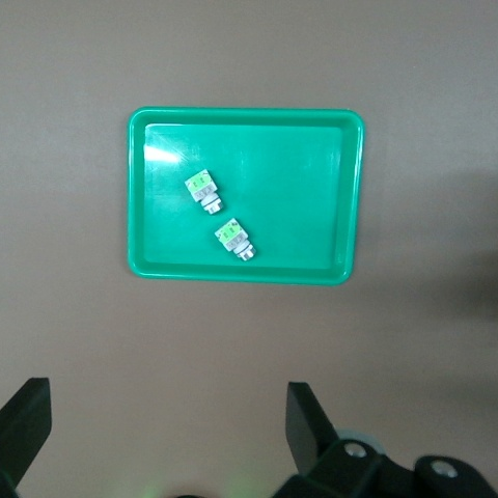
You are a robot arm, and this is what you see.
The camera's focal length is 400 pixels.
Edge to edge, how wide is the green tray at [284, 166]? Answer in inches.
13.3
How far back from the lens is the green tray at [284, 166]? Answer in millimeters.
600
